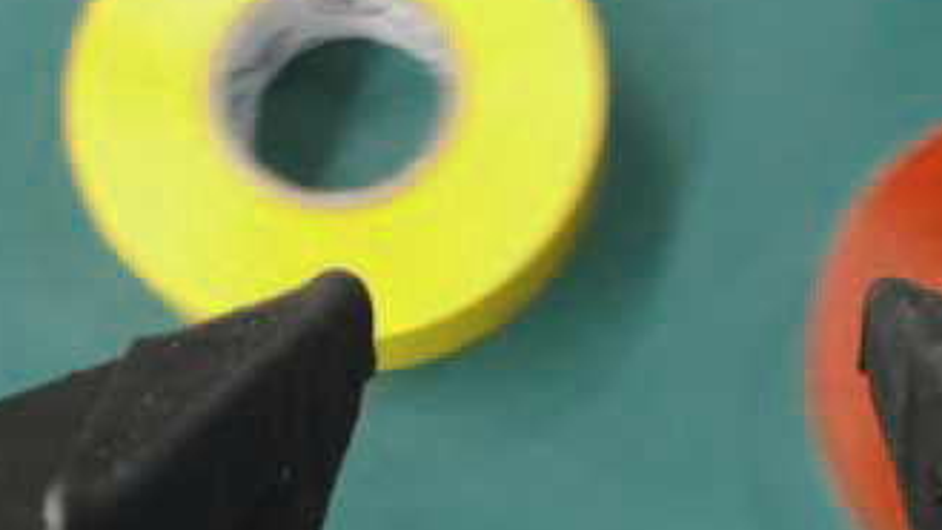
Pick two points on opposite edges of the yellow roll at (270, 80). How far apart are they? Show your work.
Actual size ≈ 7.6 cm
Opposite edges: (75, 32), (597, 161)
Apparent size = √((597 - 75)² + (161 - 32)²) = 538 px
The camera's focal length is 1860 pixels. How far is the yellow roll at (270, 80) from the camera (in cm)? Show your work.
Depth = focal length · actual size / apparent size = 1860 · 7.6 / 538 = 26.3 cm
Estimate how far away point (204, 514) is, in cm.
11.5
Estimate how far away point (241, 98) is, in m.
0.27
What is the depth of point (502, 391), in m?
0.26
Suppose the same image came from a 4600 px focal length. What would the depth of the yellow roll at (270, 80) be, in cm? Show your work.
Depth = focal length · actual size / apparent size = 4600 · 7.6 / 538 = 65.0 cm
